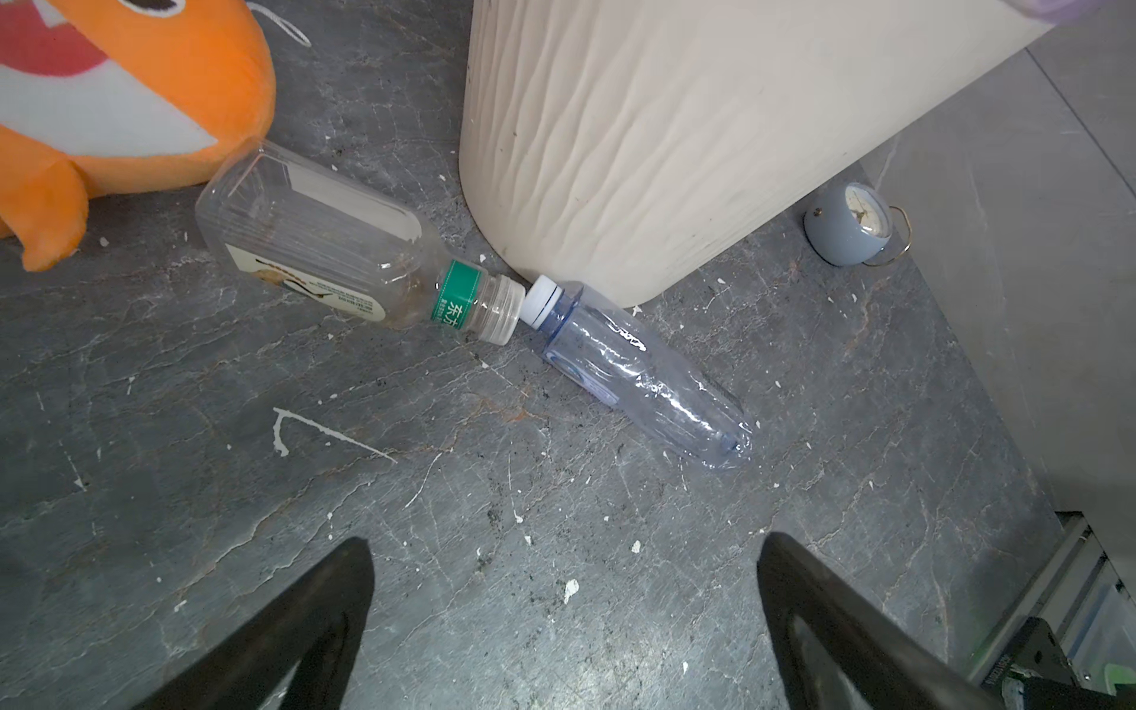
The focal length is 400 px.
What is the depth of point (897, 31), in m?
0.122
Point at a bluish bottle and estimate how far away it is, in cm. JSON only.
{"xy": [601, 346], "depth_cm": 25.4}
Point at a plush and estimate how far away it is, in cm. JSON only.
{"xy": [139, 84], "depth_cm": 16.8}
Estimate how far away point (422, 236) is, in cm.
22.4
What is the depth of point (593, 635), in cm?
23.9
